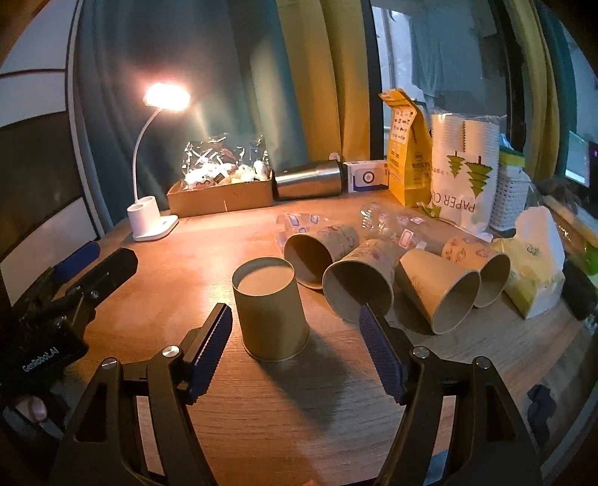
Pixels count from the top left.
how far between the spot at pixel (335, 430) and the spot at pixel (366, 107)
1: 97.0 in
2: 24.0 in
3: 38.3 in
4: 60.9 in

2: 24.0 in

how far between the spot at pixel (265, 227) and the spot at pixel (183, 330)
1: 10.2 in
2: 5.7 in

1: 10.2 in

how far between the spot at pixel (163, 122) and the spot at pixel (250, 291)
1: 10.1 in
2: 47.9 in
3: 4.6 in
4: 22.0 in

4: 22.0 in

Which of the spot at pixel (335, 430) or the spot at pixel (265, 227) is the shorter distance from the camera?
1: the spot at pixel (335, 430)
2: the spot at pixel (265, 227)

1: the spot at pixel (335, 430)

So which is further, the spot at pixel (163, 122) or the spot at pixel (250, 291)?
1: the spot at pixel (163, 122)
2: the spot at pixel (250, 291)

1: the spot at pixel (163, 122)

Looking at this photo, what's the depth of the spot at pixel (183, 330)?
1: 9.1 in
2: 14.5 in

1: 9.1 in

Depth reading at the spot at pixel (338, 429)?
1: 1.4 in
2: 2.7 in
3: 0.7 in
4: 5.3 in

4: 5.3 in

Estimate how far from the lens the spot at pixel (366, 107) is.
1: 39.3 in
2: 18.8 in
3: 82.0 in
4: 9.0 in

2: 18.8 in

